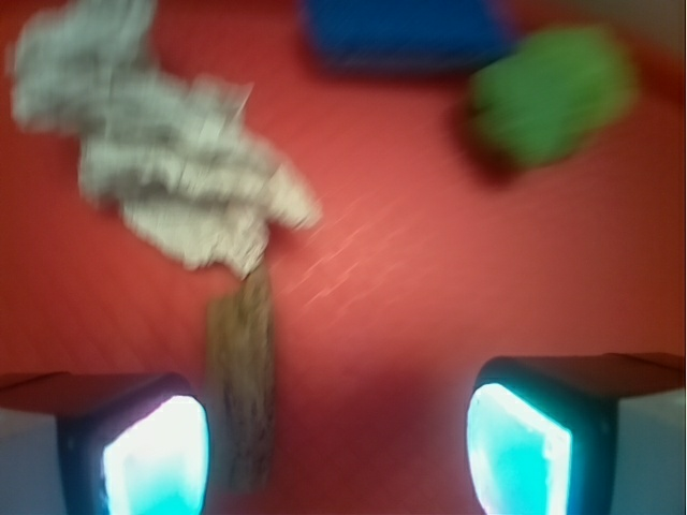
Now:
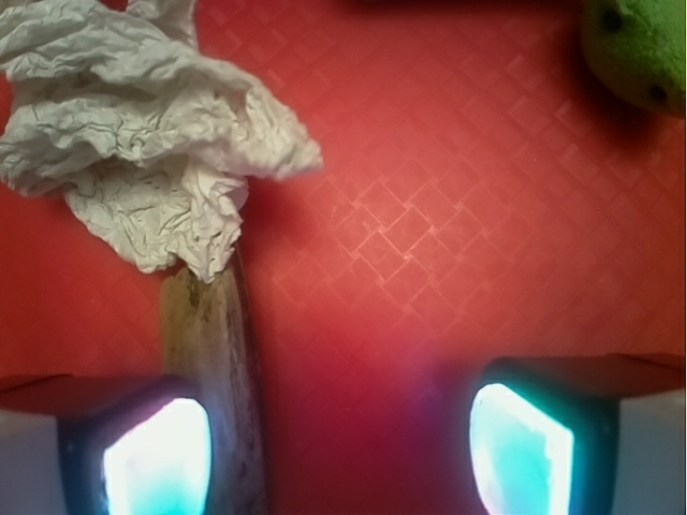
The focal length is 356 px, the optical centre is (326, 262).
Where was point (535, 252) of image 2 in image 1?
[437, 250]
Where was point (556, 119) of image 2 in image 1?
[453, 164]
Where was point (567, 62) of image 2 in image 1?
[463, 126]
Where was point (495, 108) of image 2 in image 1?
[414, 156]
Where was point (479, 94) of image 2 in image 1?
[404, 146]
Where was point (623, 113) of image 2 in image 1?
[499, 160]
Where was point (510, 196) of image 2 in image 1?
[422, 213]
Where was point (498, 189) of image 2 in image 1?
[414, 208]
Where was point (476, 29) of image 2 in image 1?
[404, 101]
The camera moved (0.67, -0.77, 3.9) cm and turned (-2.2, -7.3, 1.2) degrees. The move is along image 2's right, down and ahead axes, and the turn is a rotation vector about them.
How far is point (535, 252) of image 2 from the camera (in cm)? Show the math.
Same point in image 1: (437, 250)
Lens distortion: small
With the camera's turn undone = (437, 250) rotated by (2.2, 7.3, -1.2) degrees = (489, 232)
Disparity in x = 489 - 535 = -46 px
Pixels from centre = 489 - 326 = 163 px
Depth = (focal length * move right - pixels from centre * move ahead) / disparity = (356 * 0.67 - 163 * 3.9) / (-46) = (238.52 - 635.7) / (-46) = -397.18 / (-46) = 8.6 cm
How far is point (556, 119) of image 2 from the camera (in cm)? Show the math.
Same point in image 1: (453, 164)
Lens distortion: too large to triangulate
Depth by eye ~ 7.9 cm
